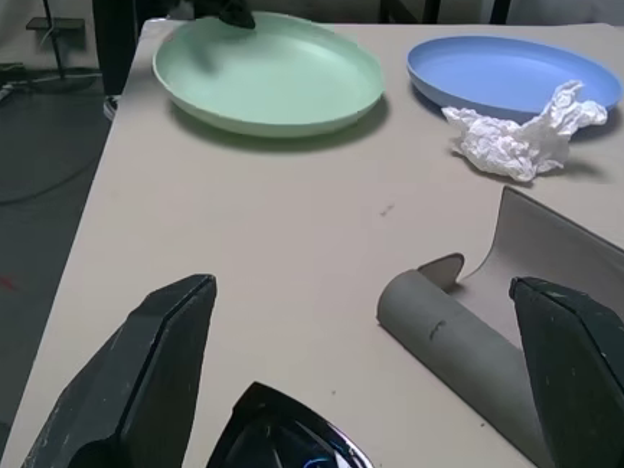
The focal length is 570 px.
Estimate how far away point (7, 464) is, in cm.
19.7
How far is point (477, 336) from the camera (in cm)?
23.6
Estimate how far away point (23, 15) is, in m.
1.938
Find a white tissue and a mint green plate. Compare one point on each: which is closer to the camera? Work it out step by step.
White tissue: at (502, 147), depth ≈ 38.9 cm
Mint green plate: at (287, 77), depth ≈ 52.4 cm
Comparison: 38.9 < 52.4
Closer: white tissue
